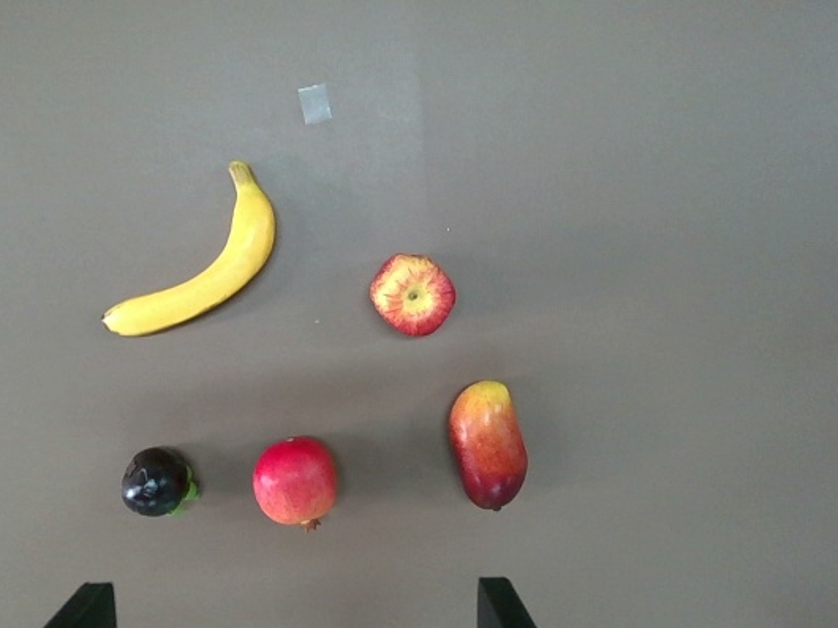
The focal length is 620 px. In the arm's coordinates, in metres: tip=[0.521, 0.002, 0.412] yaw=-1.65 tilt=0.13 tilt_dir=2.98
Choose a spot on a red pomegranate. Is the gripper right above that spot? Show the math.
Red pomegranate: at (296, 481)
Spot straight below the gripper: (333, 330)
Offset right in the picture ~ -0.034 m
Offset up in the picture ~ -0.124 m
Picture right, in the arm's axes = (cos(yaw), sin(yaw)) = (cos(-1.65), sin(-1.65)) = (-0.079, -0.997)
Picture up, in the arm's axes = (-sin(yaw), cos(yaw)) = (0.997, -0.079)
Move = offset right * picture right + offset up * picture up = -0.034 * (-0.079, -0.997) + (-0.124) * (0.997, -0.079) = (-0.121, 0.044) m
Goal = tip + move = (0.521, 0.002) + (-0.121, 0.044) = (0.400, 0.046) m
Distance to move = sqrt((-0.121)**2 + 0.044**2) = 0.129 m
Lined up (within 0.02 m)? 0.129 >= 0.02, so no
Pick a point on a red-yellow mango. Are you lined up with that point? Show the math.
Red-yellow mango: at (489, 445)
Spot straight below the gripper: (333, 330)
Offset right in the picture ~ 0.138 m
Offset up in the picture ~ -0.098 m
Picture right, in the arm's axes = (cos(yaw), sin(yaw)) = (cos(-1.65), sin(-1.65)) = (-0.079, -0.997)
Picture up, in the arm's axes = (-sin(yaw), cos(yaw)) = (0.997, -0.079)
Move = offset right * picture right + offset up * picture up = 0.138 * (-0.079, -0.997) + (-0.098) * (0.997, -0.079) = (-0.109, -0.130) m
Goal = tip + move = (0.521, 0.002) + (-0.109, -0.130) = (0.412, -0.128) m
Distance to move = sqrt((-0.109)**2 + (-0.130)**2) = 0.170 m
Lined up (within 0.02 m)? 0.170 >= 0.02, so no
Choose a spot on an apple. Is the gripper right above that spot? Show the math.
Apple: at (411, 295)
Spot straight below the gripper: (333, 330)
Offset right in the picture ~ 0.067 m
Offset up in the picture ~ 0.038 m
Picture right, in the arm's axes = (cos(yaw), sin(yaw)) = (cos(-1.65), sin(-1.65)) = (-0.079, -0.997)
Picture up, in the arm's axes = (-sin(yaw), cos(yaw)) = (0.997, -0.079)
Move = offset right * picture right + offset up * picture up = 0.067 * (-0.079, -0.997) + 0.038 * (0.997, -0.079) = (0.033, -0.070) m
Goal = tip + move = (0.521, 0.002) + (0.033, -0.070) = (0.554, -0.068) m
Distance to move = sqrt(0.033**2 + (-0.070)**2) = 0.077 m
Lined up (within 0.02 m)? 0.077 >= 0.02, so no
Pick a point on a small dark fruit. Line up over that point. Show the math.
Small dark fruit: at (155, 481)
Spot straight below the gripper: (333, 330)
Offset right in the picture ~ -0.162 m
Offset up in the picture ~ -0.126 m
Picture right, in the arm's axes = (cos(yaw), sin(yaw)) = (cos(-1.65), sin(-1.65)) = (-0.079, -0.997)
Picture up, in the arm's axes = (-sin(yaw), cos(yaw)) = (0.997, -0.079)
Move = offset right * picture right + offset up * picture up = -0.162 * (-0.079, -0.997) + (-0.126) * (0.997, -0.079) = (-0.113, 0.171) m
Goal = tip + move = (0.521, 0.002) + (-0.113, 0.171) = (0.408, 0.173) m
Distance to move = sqrt((-0.113)**2 + 0.171**2) = 0.205 m
Already lined up (within 0.02 m)? 0.205 >= 0.02, so no
